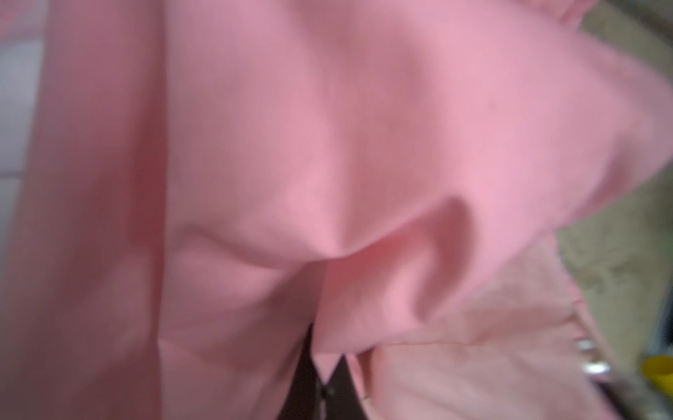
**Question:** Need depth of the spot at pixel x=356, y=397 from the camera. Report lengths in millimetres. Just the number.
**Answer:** 64

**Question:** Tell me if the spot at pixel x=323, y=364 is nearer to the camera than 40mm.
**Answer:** No.

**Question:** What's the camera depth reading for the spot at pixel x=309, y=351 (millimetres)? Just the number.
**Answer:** 73

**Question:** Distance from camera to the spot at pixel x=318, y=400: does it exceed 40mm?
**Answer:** Yes.

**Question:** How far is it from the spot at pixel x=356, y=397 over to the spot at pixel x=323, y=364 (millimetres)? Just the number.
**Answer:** 12

